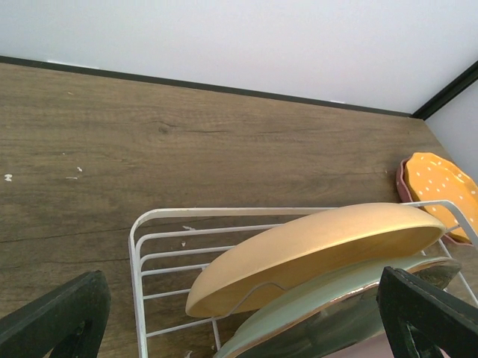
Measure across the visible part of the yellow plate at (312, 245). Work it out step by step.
True span ~ 15.0 cm
Edge pixels: (191, 289), (426, 213)
Apparent span = sqrt((426 - 191)**2 + (289 - 213)**2) = 247 px
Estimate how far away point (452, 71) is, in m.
0.727
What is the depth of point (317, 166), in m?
0.491
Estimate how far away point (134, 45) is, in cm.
42.1
